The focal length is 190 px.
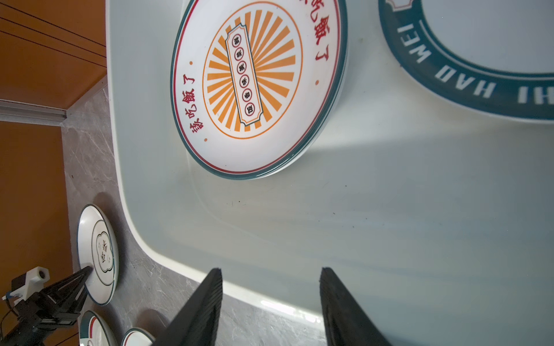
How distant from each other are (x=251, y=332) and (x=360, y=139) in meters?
0.237

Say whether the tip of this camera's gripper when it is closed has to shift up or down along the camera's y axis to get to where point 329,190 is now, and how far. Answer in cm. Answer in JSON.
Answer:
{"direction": "up", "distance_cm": 3.1}

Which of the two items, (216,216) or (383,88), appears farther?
(216,216)

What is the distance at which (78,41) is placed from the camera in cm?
35.4

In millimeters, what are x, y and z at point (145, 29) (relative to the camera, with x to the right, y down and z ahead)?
(-147, -152, 228)

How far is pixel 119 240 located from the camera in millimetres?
404

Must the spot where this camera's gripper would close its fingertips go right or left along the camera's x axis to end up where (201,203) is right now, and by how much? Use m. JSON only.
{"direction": "left", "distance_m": 0.084}

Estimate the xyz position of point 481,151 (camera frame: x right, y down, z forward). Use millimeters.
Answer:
(136, -9, 125)

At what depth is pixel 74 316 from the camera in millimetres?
419

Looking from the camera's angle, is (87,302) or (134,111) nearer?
(134,111)

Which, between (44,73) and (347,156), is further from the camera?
(44,73)

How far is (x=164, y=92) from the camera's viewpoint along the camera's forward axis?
9.63 inches

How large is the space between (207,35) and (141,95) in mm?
100

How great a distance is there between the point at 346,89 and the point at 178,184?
0.216 meters

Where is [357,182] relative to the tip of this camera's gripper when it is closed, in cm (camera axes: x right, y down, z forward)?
(7.4, -3.8, 6.9)

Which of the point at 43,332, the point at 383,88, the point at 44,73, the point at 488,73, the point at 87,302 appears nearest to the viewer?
the point at 488,73

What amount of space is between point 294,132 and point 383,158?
7.3 centimetres

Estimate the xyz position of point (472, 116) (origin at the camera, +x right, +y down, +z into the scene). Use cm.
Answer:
(13.2, -3.1, 12.7)

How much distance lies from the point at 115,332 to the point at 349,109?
0.617 metres

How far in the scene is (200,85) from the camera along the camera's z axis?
227 millimetres

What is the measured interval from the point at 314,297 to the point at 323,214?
0.081 metres

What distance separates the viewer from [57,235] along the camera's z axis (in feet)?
1.814

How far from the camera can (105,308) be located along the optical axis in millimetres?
452

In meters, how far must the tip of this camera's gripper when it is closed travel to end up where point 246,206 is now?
0.130

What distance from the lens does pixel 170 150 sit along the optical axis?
0.246m

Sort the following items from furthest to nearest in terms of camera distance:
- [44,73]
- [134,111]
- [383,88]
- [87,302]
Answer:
[87,302]
[44,73]
[134,111]
[383,88]

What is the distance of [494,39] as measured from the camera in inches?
4.71
